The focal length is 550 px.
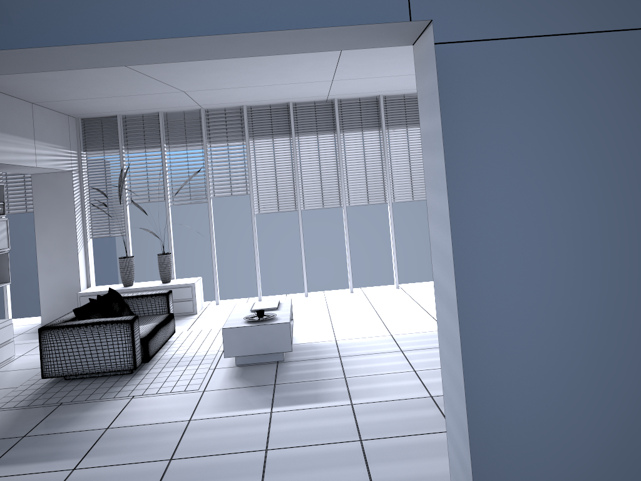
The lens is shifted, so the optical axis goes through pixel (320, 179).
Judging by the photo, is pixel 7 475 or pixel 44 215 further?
pixel 44 215

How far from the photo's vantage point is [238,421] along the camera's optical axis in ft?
13.1

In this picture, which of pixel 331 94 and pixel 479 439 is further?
pixel 331 94

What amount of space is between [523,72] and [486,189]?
0.55 metres

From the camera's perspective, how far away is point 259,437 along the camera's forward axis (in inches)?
145

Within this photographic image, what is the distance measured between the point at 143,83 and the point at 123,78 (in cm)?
36

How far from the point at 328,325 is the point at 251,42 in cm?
498

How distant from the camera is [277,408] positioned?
417cm

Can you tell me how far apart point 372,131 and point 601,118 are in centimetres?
637

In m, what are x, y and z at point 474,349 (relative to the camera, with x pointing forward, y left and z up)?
(2.44, -0.68, -0.75)

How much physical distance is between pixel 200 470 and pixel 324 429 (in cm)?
86

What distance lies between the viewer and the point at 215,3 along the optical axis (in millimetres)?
2436

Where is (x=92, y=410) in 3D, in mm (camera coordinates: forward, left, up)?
(4446, 1839, -1864)

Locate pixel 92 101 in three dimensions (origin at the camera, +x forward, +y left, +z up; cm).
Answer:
(733, 303, 103)

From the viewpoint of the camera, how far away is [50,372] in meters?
5.17

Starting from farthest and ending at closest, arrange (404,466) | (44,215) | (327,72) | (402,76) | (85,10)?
1. (44,215)
2. (402,76)
3. (327,72)
4. (404,466)
5. (85,10)

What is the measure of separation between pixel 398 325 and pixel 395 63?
3.07 m

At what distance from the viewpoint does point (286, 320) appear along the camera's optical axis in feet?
17.6

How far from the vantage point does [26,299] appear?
15439 mm

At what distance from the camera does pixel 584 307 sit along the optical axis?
2.46 metres

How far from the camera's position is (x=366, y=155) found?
28.9ft

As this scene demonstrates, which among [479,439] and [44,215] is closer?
[479,439]

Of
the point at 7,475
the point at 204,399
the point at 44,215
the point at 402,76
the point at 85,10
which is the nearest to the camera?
the point at 85,10
